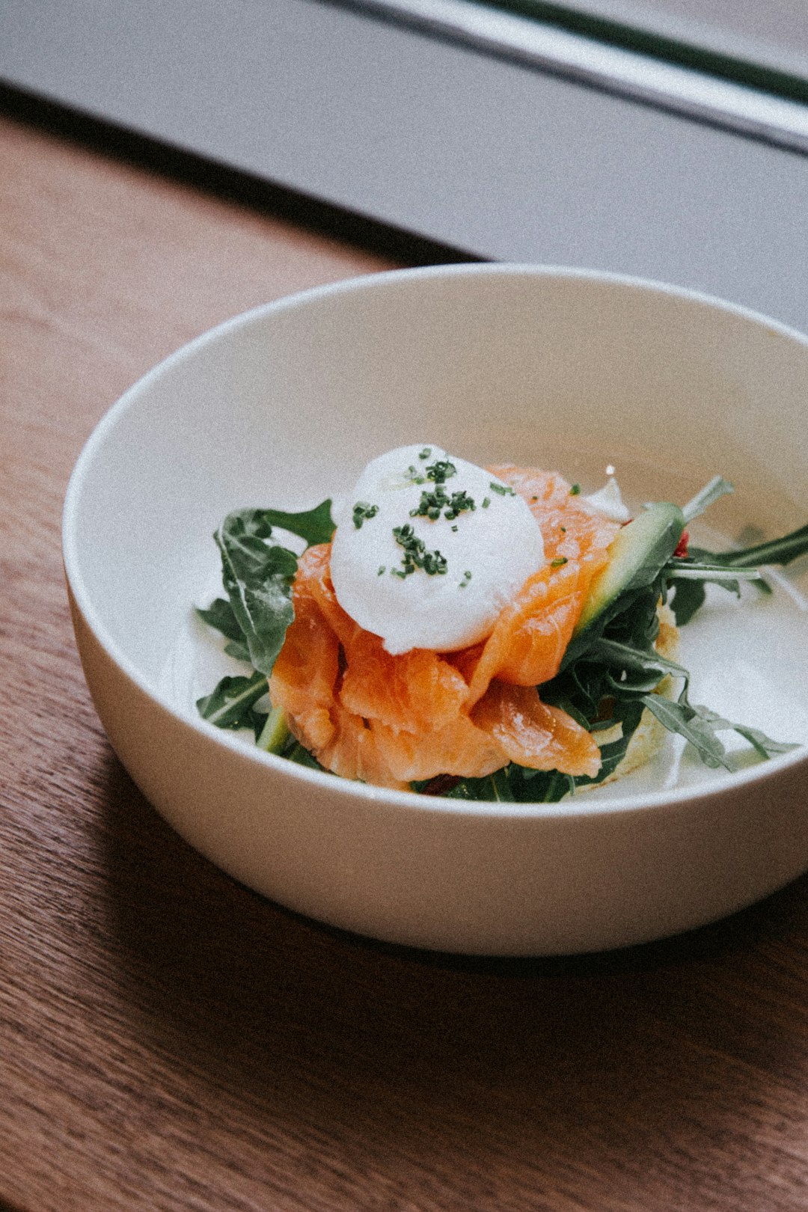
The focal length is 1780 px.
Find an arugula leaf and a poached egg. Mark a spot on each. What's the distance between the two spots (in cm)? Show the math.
Arugula leaf: at (257, 584), depth ≈ 47.2 cm
Poached egg: at (430, 551), depth ≈ 45.3 cm
Gap in the image plane ≈ 4.7 cm
Depth gap = 47.2 - 45.3 = 1.9 cm
Total distance = sqrt(gap in the image plane^2 + depth gap^2) = sqrt(4.7^2 + 1.9^2) = 5.1 cm
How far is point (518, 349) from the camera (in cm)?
55.3
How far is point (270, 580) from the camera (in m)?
0.473
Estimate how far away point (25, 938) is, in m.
0.426
